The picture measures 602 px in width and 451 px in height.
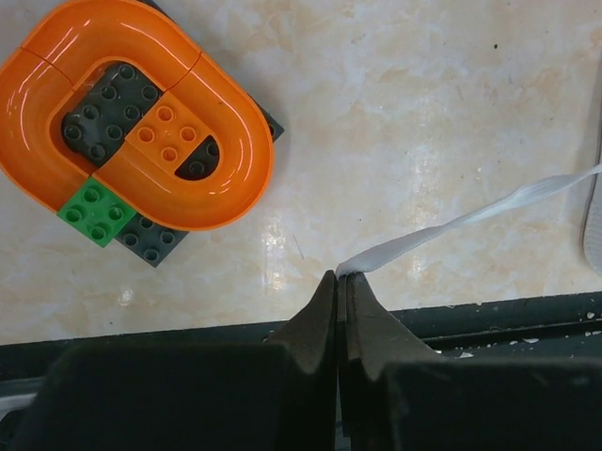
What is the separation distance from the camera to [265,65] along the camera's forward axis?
0.260 m

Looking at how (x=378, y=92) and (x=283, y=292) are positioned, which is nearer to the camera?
(x=378, y=92)

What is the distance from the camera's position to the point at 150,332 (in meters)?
0.309

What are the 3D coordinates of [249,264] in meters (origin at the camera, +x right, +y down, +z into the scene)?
(-0.036, 0.028, 0.300)

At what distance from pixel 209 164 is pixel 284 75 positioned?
0.245 feet

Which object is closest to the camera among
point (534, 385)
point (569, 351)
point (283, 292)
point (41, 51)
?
point (534, 385)

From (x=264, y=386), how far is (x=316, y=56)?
259 mm

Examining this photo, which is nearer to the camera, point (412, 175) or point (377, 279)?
point (412, 175)

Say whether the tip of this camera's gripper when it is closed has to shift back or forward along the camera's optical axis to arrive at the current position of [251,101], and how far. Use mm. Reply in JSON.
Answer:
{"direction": "forward", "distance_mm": 90}

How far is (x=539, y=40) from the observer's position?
26.8 centimetres

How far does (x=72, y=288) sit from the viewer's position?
11.57 inches

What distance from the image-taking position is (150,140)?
24.0 centimetres

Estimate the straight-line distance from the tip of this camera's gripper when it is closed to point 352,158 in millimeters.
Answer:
151

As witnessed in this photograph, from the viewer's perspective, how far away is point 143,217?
10.45 inches

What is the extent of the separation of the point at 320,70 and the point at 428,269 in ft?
0.555

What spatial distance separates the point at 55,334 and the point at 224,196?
6.44 inches

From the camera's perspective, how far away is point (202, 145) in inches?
10.10

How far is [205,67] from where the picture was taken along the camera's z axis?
236mm

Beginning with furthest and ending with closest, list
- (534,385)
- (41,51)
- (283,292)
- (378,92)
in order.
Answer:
(283,292) > (378,92) > (41,51) > (534,385)

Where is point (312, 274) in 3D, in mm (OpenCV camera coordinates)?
(10, 37, 307)

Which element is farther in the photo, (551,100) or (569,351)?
(569,351)

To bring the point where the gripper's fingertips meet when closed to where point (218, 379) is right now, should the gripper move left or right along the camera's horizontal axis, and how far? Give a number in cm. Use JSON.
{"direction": "left", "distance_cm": 2.3}

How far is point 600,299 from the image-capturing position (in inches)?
13.52

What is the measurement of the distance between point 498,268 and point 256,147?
21.8cm

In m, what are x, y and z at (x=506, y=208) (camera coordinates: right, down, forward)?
(0.160, -0.014, 0.300)

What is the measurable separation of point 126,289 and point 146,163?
0.329 feet

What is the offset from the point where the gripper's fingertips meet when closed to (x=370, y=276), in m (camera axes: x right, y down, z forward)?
(0.037, 0.020, 0.163)
